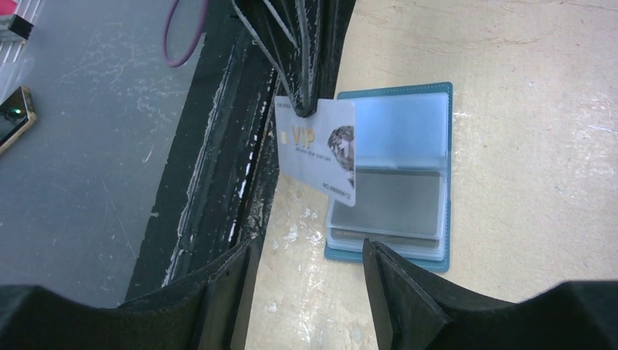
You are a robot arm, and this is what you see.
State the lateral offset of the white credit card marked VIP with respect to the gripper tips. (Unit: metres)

right 0.003 m

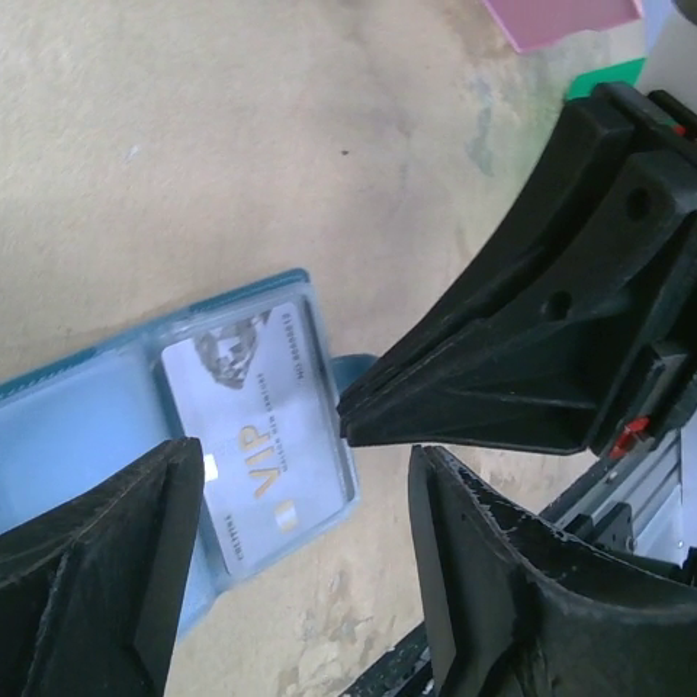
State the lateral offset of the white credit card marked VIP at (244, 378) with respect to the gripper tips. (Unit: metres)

left 0.024 m

